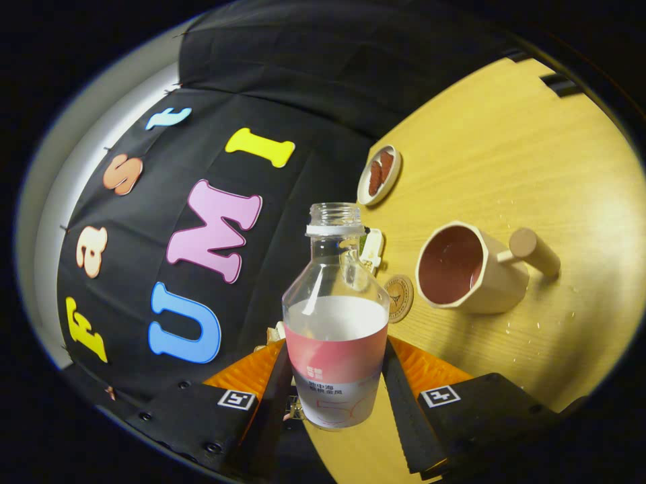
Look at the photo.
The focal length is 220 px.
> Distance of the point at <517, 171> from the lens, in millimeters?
approx. 203 millimeters
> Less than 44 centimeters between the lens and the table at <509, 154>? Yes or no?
yes
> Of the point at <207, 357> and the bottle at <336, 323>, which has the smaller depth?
the bottle at <336, 323>
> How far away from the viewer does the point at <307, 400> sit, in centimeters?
approx. 10.7 centimeters
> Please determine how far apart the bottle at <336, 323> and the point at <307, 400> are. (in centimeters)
approx. 7.7 centimeters
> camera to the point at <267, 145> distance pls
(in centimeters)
approx. 82.7 centimeters
